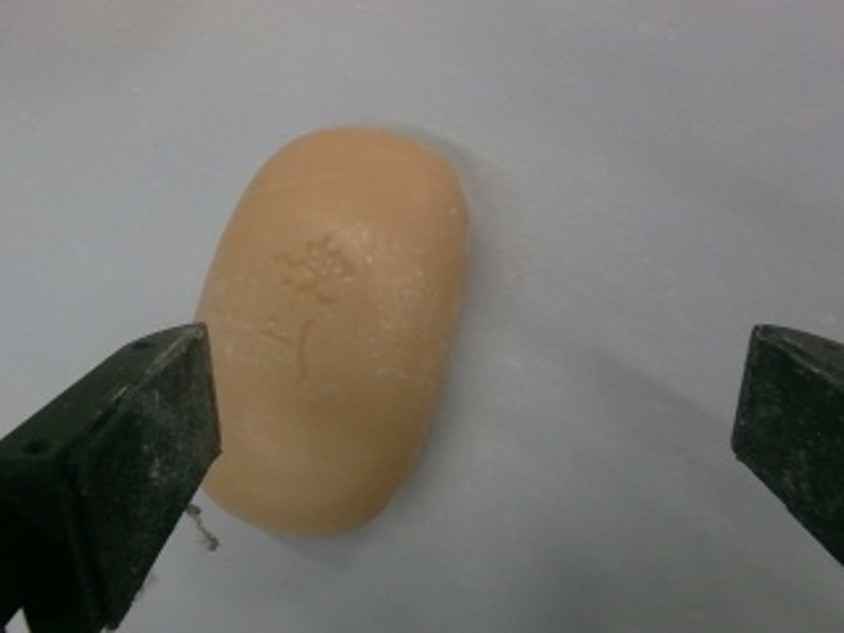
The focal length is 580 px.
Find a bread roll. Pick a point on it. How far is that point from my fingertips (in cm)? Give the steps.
Where the fingertips would meet: pixel (474, 349), depth ≈ 11.2 cm
Bread roll: pixel (333, 323), depth ≈ 11.2 cm
Forward = object depth - fingertip depth = 11.2 - 11.2 = 0.0 cm
Right of the fingertips ≈ -2.7 cm
Down from the fingertips ≈ -0.5 cm
Total distance = √(forward² + right² + down²) = √(0.0² + (-2.7)² + (-0.5)²) = 2.7 cm
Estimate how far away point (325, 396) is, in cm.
11.1
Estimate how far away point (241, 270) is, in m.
0.118
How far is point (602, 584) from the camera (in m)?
0.120
